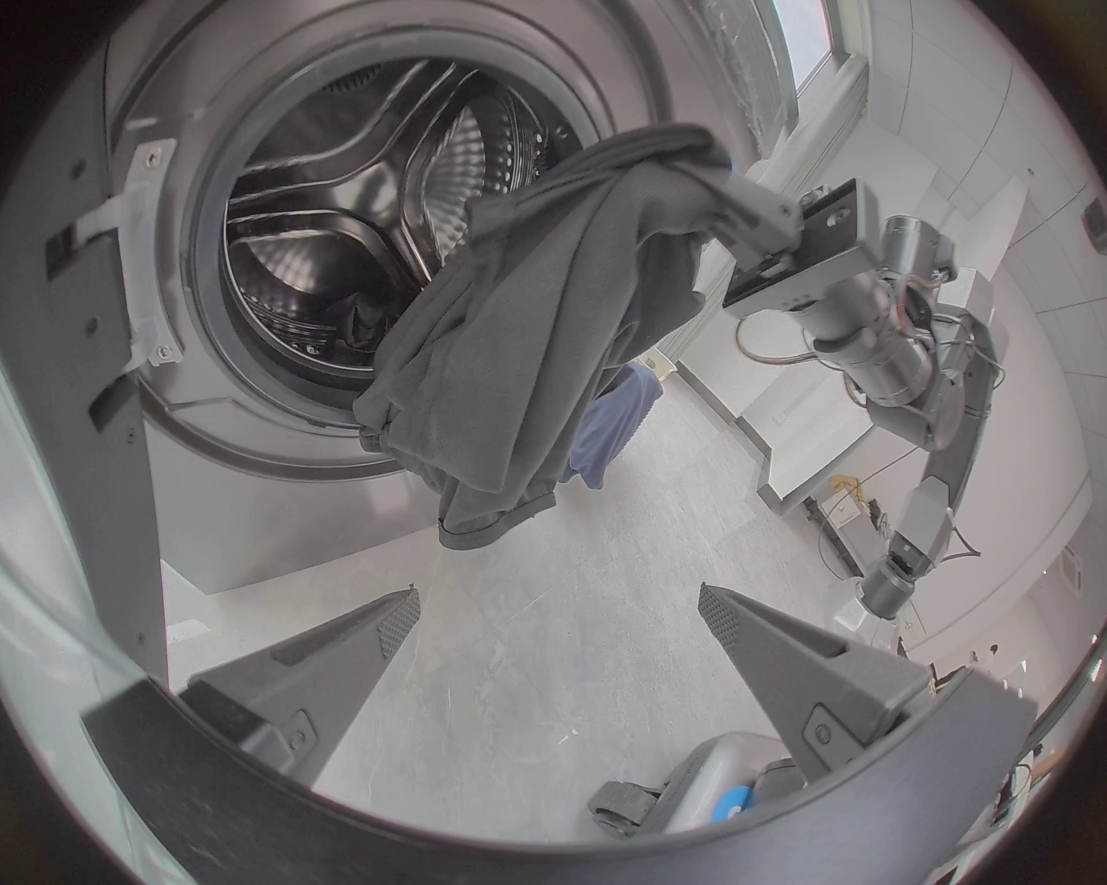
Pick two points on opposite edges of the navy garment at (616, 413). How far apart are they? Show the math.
Real size ≈ 29.0 cm
Edges: (578, 473), (646, 367)
Size in pixels = sqrt((646 - 578)^2 + (473 - 367)^2) = 126 px
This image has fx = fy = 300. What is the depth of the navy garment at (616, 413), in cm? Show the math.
Depth = focal length * real size / size in pixels = 300 * 29.0 / 126 = 69.0 cm
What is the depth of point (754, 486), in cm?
165.3
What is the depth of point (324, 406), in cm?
21.2
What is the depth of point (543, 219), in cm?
10.9
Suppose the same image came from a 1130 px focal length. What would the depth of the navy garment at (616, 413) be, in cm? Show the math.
Depth = focal length * real size / size in pixels = 1130 * 29.0 / 126 = 260.1 cm
